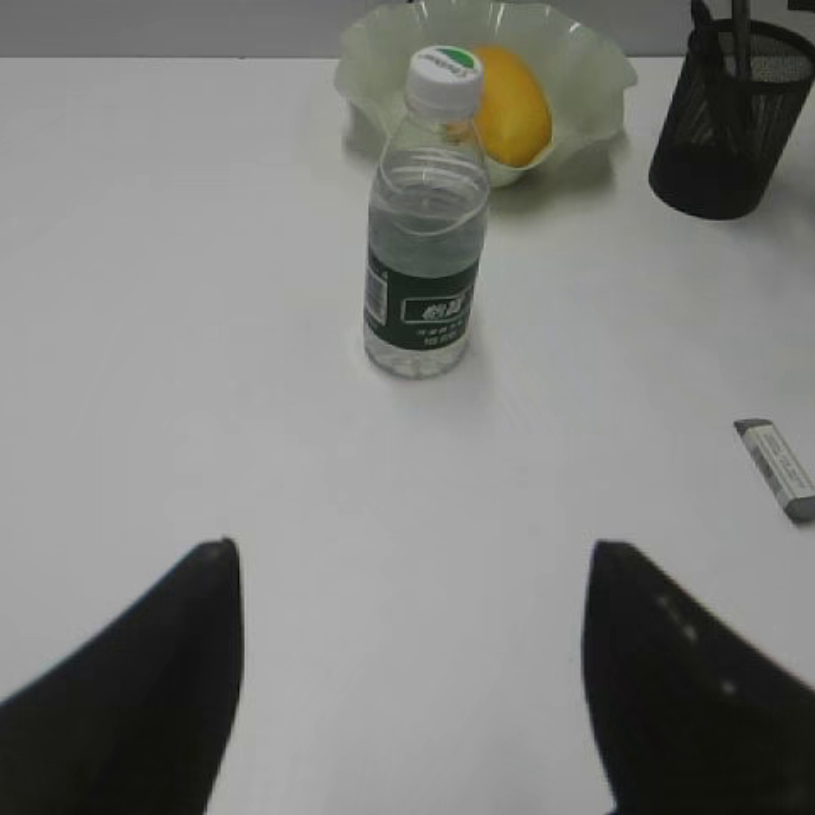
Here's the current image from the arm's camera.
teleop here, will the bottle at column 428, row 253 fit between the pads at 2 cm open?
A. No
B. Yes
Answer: A
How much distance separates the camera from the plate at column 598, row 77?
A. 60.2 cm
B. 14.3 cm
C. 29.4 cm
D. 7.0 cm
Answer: A
